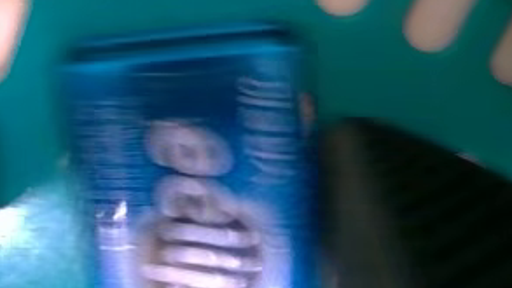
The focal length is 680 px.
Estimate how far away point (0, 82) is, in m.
0.125
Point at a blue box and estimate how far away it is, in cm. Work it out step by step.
Pixel: (198, 246)
Edge pixels: (92, 264), (312, 236)
Size in pixels = sqrt((312 - 92)^2 + (264 - 236)^2) = 222 px
Actual size ≈ 4.0 cm
Depth = focal length * actual size / size in pixels = 680 * 4.0 / 222 = 12.3 cm
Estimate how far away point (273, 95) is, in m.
0.114
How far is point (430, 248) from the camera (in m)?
0.088
